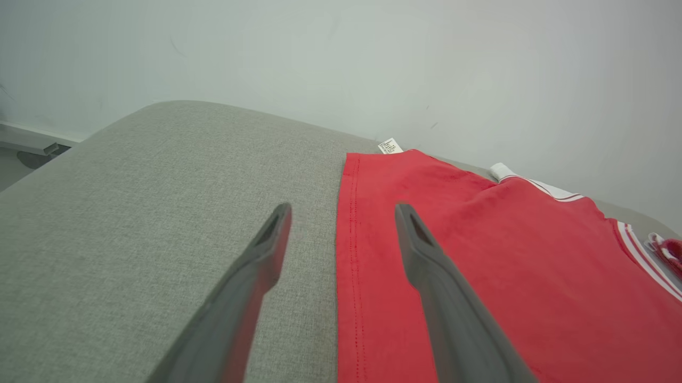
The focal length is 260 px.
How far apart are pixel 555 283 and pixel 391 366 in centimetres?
19.3

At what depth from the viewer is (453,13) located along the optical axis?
0.468 m

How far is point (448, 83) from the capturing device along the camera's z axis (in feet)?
1.764

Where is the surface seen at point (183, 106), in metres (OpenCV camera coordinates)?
(-0.233, -0.119, 0.389)

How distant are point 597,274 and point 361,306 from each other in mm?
274

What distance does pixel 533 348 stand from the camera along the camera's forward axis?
7.35 inches

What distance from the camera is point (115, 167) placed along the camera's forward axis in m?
0.245

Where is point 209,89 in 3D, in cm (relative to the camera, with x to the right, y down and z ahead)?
(-27.9, -20.9, 56.4)

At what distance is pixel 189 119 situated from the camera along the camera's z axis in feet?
1.142

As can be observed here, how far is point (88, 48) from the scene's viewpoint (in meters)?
0.521

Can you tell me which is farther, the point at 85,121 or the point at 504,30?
the point at 85,121

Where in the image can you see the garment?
[479,256]

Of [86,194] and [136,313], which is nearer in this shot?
[136,313]

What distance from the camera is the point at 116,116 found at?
1.997ft

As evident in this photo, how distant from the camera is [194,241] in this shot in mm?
194

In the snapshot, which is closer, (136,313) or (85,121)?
(136,313)

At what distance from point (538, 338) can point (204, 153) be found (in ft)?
1.154

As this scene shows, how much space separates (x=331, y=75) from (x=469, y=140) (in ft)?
1.151
